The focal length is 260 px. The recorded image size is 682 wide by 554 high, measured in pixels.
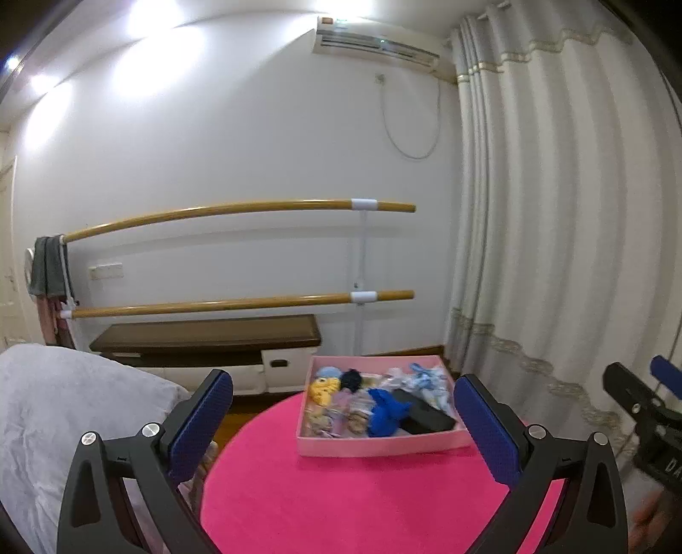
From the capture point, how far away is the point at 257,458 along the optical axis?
299 mm

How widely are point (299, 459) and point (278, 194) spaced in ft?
3.68

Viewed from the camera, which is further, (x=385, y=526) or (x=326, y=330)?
(x=326, y=330)

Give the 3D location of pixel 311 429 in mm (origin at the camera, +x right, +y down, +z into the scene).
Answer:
(-43, 185, 348)

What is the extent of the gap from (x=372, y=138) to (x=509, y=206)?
738 mm

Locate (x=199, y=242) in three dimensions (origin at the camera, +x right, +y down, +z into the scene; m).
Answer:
(-0.670, -0.269, 1.118)

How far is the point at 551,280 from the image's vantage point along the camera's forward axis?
79.6cm

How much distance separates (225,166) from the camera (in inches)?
40.71

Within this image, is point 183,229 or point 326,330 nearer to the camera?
point 183,229

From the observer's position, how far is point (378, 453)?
0.31 meters

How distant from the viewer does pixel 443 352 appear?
1.61m

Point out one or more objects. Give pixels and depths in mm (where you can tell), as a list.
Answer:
- pink box [379,445]: 304 mm
- grey-white bed [64,409]
- two-rail wooden barre [238,208]: 946 mm
- bright blue cloth [385,411]: 351 mm
- round pink table [349,503]: 244 mm
- dark-topped low bench [209,336]: 1081 mm

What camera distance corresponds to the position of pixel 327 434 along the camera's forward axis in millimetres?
342

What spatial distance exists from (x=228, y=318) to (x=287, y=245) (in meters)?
0.47

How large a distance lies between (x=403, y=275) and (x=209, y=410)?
1439 mm

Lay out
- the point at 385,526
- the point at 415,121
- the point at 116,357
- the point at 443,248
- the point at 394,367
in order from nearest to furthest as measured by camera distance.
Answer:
the point at 385,526, the point at 394,367, the point at 116,357, the point at 415,121, the point at 443,248

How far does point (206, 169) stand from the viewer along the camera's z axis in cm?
101.2

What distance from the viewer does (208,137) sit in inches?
37.74
